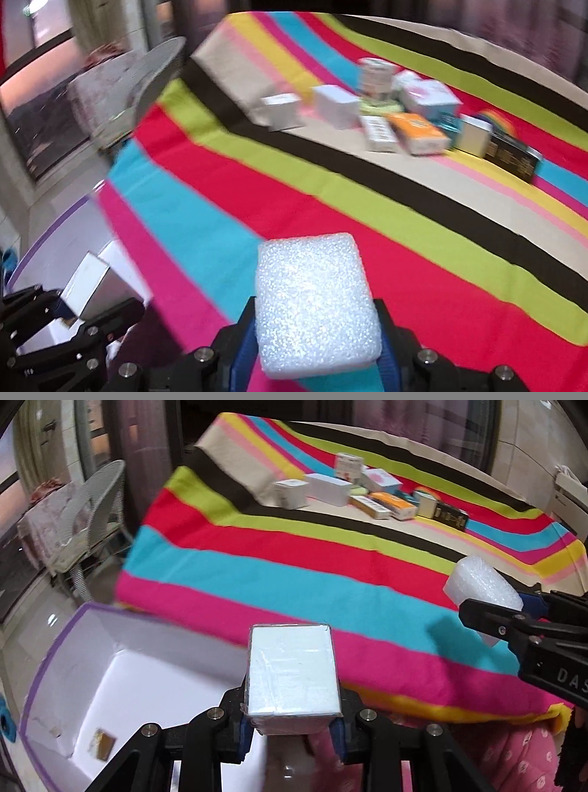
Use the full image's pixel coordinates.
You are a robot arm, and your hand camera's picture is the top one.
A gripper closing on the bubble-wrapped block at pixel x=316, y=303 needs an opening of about 47 millimeters.
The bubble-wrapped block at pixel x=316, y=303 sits 104 millimeters from the camera.
